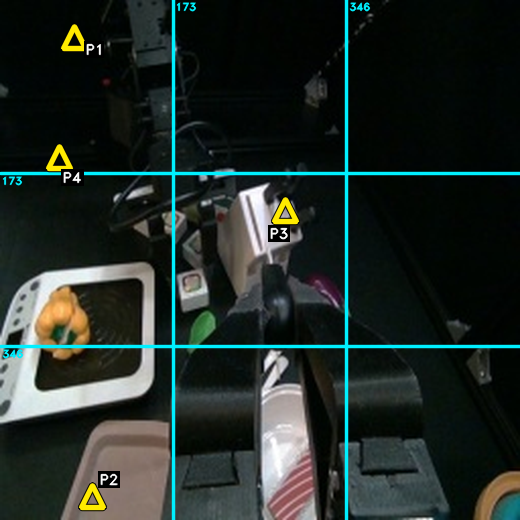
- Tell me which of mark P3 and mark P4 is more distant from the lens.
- From the camera's viewpoint, the farther of mark P3 and mark P4 is mark P4.
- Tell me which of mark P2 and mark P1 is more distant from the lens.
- Of mark P2 and mark P1, the one with the larger depth is mark P1.
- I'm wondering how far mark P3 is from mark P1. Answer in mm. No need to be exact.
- Mark P1 and mark P3 are 600 millimetres apart.
